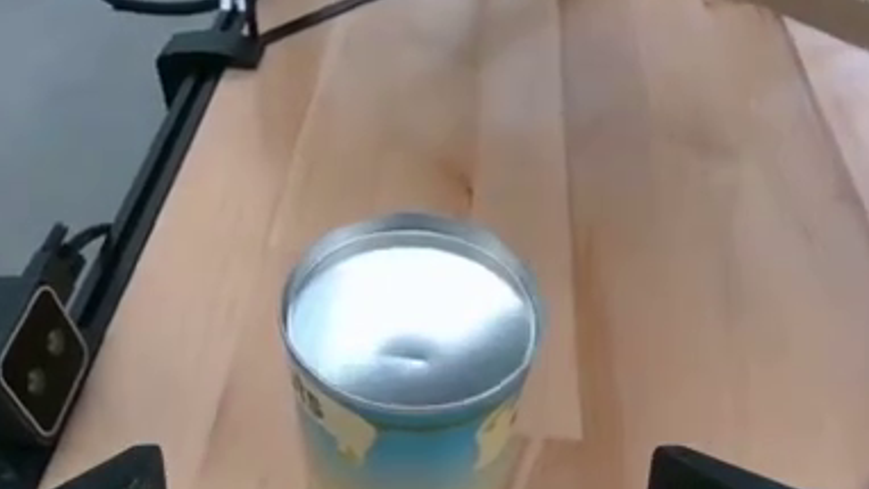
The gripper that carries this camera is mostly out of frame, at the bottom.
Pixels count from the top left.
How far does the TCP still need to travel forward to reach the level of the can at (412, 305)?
About 8.6 centimeters.
